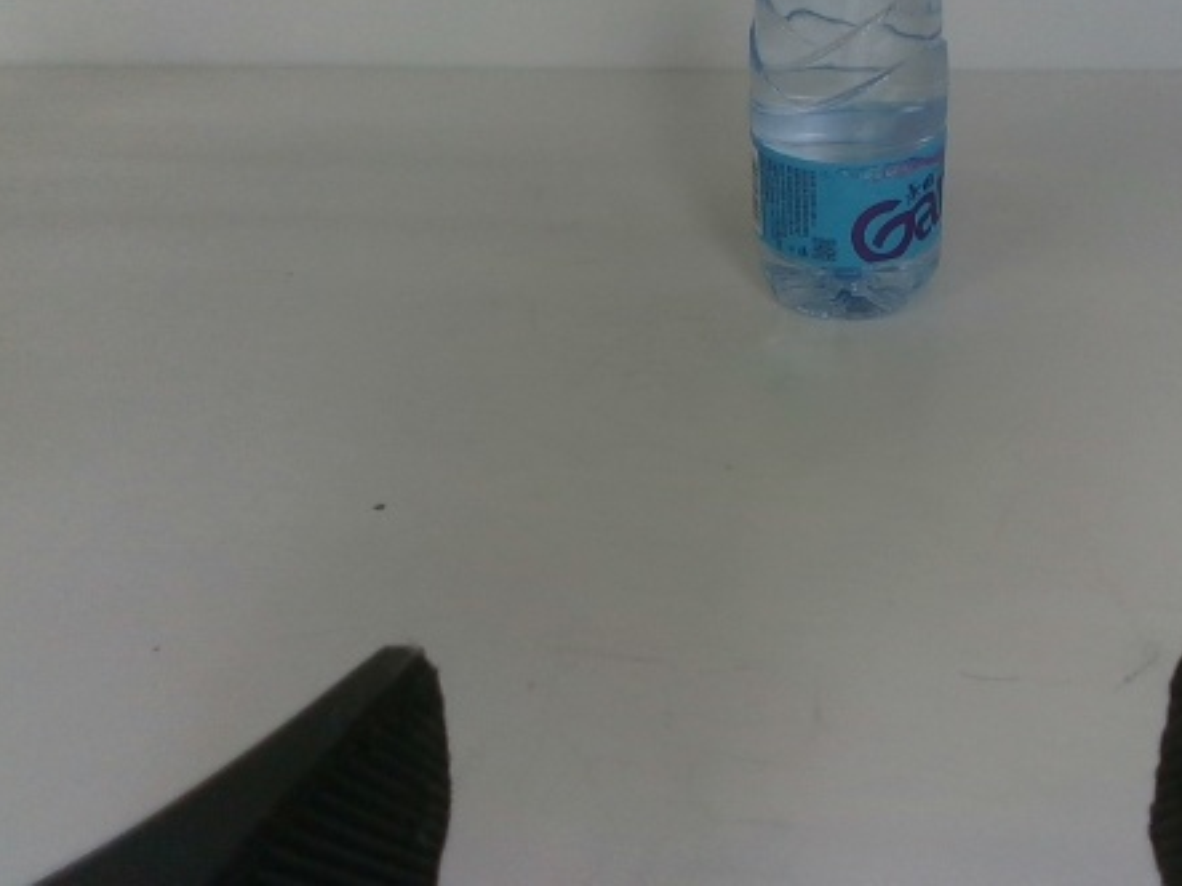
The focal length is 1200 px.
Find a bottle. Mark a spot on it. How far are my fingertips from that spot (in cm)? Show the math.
Where the fingertips would meet: at (809, 725), depth ≈ 11.9 cm
Bottle: at (852, 54), depth ≈ 37.9 cm
Forward = object depth − fingertip depth = 37.9 − 11.9 = 26.0 cm
Right of the fingertips ≈ 2.8 cm
Down from the fingertips ≈ -14.1 cm
Distance = √(forward² + right² + down²) = √(26.0² + 2.8² + (-14.1)²) = 29.7 cm
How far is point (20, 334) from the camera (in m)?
0.443
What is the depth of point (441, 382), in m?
0.406
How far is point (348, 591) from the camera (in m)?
0.329
